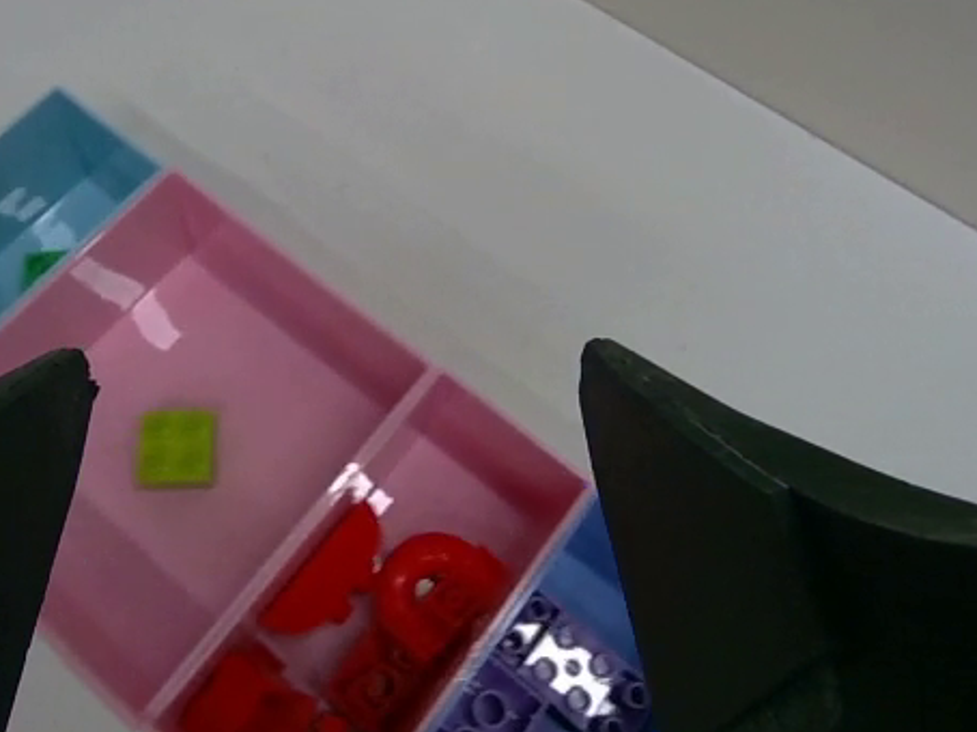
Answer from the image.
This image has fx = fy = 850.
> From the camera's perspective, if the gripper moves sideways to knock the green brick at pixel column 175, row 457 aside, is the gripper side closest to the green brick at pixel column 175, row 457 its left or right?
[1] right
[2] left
2
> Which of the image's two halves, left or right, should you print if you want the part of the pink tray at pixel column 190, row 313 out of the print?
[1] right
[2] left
1
